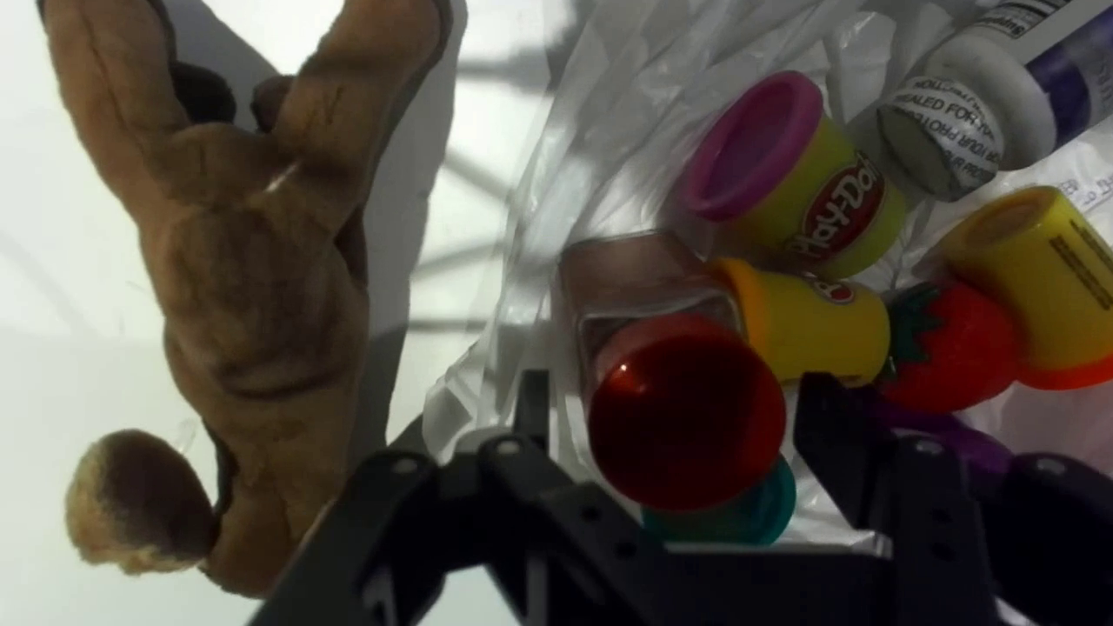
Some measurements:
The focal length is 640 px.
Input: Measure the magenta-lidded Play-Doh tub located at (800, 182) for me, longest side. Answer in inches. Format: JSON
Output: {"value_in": 2.7}
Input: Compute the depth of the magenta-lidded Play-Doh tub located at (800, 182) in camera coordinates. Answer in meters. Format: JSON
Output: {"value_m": 0.183}
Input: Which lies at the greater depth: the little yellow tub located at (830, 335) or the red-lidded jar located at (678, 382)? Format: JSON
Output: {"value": "little yellow tub"}
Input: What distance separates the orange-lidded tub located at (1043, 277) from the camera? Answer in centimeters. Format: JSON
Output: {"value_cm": 20.0}
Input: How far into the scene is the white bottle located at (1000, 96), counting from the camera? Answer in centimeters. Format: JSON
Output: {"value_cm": 18.1}
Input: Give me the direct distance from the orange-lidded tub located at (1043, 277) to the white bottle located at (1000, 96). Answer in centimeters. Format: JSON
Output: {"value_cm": 6.0}
